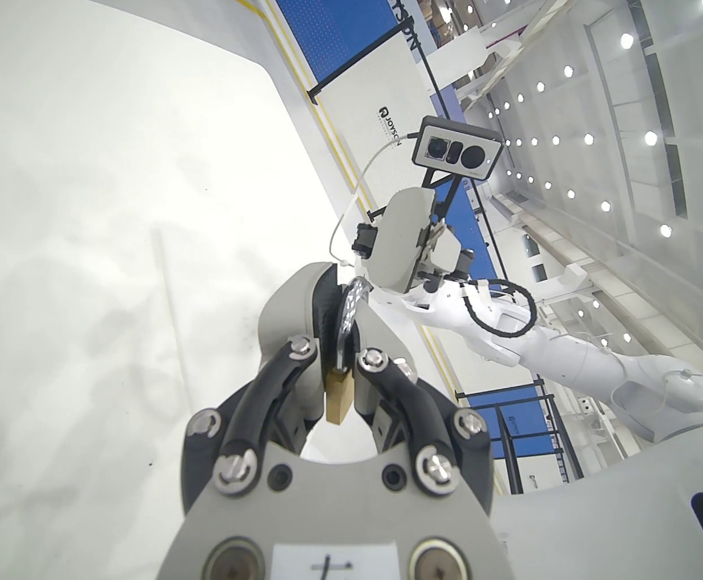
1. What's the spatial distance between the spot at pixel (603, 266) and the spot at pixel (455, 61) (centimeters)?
458.8 cm
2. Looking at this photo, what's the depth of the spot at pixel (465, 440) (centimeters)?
7.4 cm
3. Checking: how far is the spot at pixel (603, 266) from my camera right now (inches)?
197.3 in
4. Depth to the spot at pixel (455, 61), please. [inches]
177.2 in
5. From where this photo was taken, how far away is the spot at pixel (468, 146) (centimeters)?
21.5 cm
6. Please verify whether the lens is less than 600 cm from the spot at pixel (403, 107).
yes
